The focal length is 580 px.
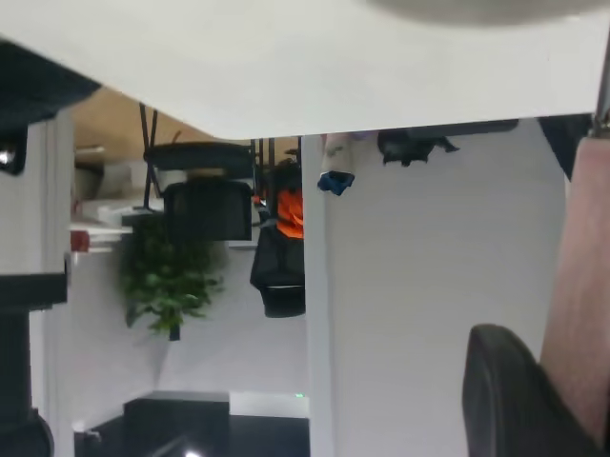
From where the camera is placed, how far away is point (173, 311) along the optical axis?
4.701m

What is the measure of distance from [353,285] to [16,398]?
3.491 ft

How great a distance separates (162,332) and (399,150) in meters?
3.840

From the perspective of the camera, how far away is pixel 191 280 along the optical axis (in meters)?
4.527

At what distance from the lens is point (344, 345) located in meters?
1.496

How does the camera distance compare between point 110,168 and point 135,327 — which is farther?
point 135,327

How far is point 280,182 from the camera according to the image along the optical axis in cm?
304.8

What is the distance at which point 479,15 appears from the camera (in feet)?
1.164

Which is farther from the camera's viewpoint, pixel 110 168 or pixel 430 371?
pixel 110 168

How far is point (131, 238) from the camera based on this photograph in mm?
4247

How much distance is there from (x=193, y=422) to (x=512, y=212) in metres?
4.050

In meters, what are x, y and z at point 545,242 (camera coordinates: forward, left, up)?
(1.313, -0.523, -0.015)

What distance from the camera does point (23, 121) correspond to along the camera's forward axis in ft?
4.257

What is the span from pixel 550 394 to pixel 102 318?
433.8 centimetres

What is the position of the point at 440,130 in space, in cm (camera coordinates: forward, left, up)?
(127.7, -28.2, 22.9)

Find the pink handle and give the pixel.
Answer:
(581, 286)

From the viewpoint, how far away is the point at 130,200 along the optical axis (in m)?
3.865

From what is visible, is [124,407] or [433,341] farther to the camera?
[124,407]
